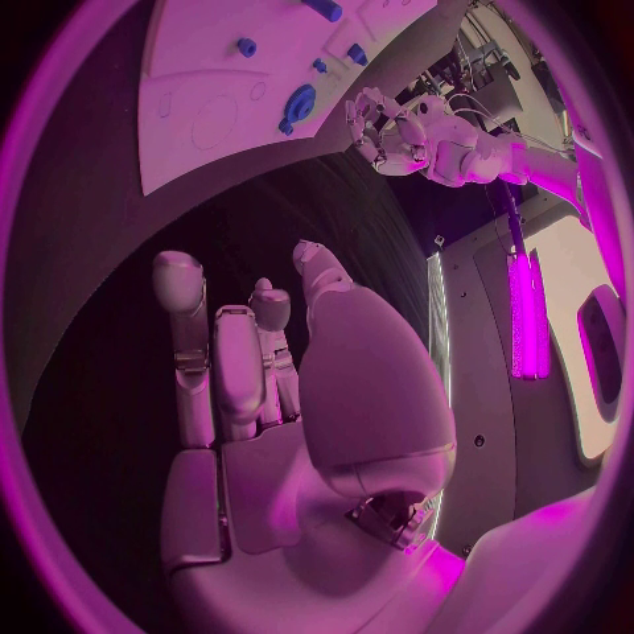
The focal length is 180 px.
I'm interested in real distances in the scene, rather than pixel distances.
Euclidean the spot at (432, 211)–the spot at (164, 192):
3.229 meters
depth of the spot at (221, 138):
0.166 meters
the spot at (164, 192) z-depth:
0.152 meters
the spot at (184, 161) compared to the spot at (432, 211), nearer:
the spot at (184, 161)
